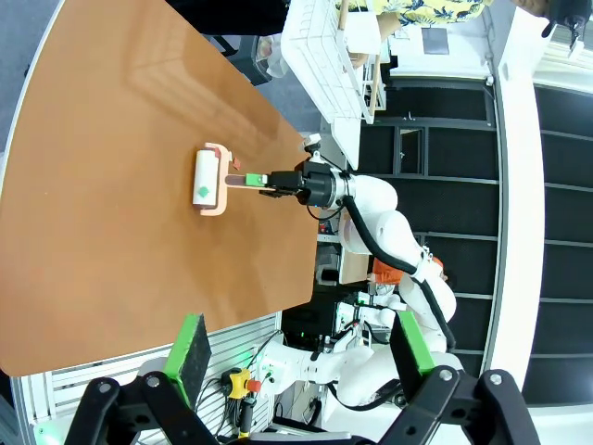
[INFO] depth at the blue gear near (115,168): Blue gear not found.
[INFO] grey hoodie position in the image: Not in this picture.
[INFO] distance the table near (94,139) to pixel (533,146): 371.4 centimetres.
